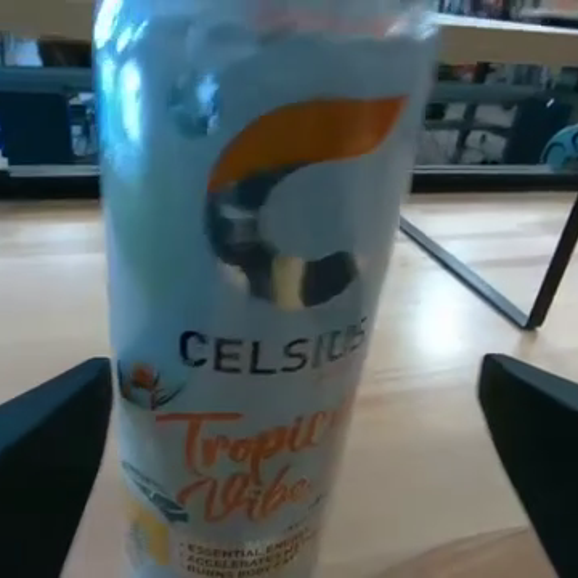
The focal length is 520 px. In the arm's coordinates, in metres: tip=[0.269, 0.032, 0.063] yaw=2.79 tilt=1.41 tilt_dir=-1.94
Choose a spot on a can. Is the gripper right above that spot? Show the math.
Can: pixel (262, 289)
Going straight down, the gripper lands: below the picture
Offset right in the picture ≈ -0.012 m
Offset up in the picture ≈ -0.019 m, after correcting for the viewing angle (in raw pixels, the point is above the landing spot)
Picture right, in the arm's axes = (cos(yaw), sin(yaw)) = (cos(2.79), sin(2.79)) = (-0.939, 0.344)
Picture up, in the arm's axes = (-sin(yaw), cos(yaw)) = (-0.344, -0.939)
Move = offset right · picture right + offset up · picture up = -0.012 · (-0.939, 0.344) + (-0.019) · (-0.344, -0.939) = (0.018, 0.014) m
Target = tip + move = (0.269, 0.032) + (0.018, 0.014) = (0.287, 0.046) m
Length of the move = √(0.018² + 0.014²) = 0.023 m
Lined up (within 0.02 m)? 0.023 ≥ 0.02, so no
